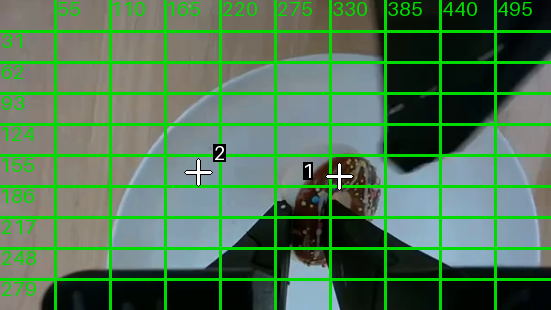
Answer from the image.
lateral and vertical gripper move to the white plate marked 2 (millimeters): left: 45 / up: 7
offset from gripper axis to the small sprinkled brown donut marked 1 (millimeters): right: 13 / up: 14
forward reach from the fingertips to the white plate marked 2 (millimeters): 17
